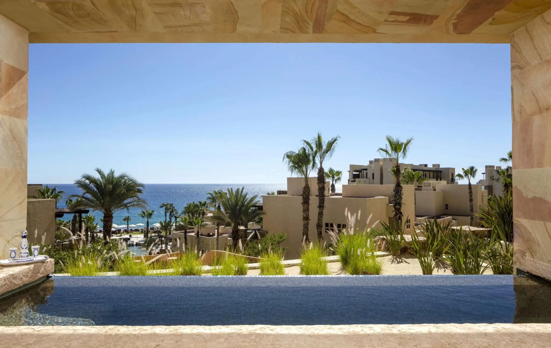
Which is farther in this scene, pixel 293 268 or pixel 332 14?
pixel 293 268

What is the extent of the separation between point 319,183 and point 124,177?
10.3 meters

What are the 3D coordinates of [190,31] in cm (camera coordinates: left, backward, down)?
(97, -369, -164)

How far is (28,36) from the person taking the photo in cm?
371

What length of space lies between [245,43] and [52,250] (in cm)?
855

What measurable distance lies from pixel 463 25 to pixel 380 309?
3123 mm

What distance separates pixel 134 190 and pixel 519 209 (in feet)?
52.1

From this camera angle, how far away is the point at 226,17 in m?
3.41

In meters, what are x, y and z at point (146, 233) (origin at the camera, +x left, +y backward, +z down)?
(16.80, -41.97, 7.74)

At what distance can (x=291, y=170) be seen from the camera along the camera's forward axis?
19844 millimetres

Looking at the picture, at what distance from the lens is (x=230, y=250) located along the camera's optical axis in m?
8.13

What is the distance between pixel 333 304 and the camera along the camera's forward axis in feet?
9.41

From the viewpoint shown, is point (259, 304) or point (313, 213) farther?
point (313, 213)

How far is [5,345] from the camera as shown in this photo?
6.21 ft

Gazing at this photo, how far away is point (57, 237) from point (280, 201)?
15.3 m

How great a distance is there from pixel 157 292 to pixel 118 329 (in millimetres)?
1189

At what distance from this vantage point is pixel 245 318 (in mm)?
2549

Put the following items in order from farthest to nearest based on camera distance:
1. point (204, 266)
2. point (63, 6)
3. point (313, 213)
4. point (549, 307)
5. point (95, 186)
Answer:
1. point (313, 213)
2. point (95, 186)
3. point (204, 266)
4. point (63, 6)
5. point (549, 307)

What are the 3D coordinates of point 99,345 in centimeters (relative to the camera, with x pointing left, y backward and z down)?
(103, -189, 100)

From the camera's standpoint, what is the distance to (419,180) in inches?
1337

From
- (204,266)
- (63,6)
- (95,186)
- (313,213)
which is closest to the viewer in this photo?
(63,6)

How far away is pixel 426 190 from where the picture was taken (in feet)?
103
